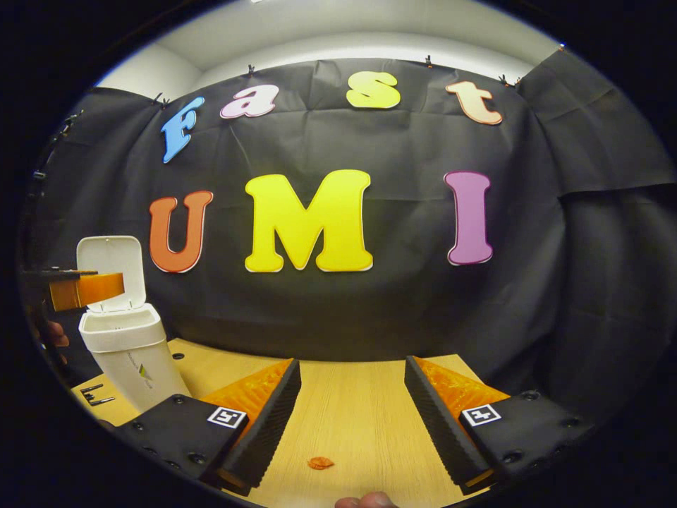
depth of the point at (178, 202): 62 centimetres
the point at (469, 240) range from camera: 56 centimetres
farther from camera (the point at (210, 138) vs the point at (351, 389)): the point at (210, 138)
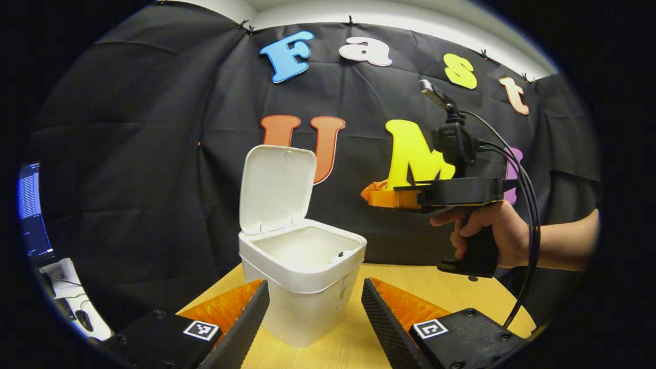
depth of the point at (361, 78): 67 centimetres
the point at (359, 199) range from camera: 68 centimetres
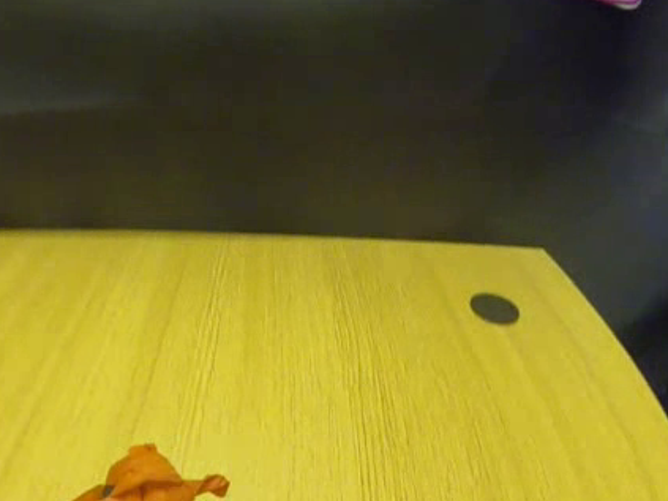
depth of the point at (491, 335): 49 centimetres
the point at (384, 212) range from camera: 59 centimetres
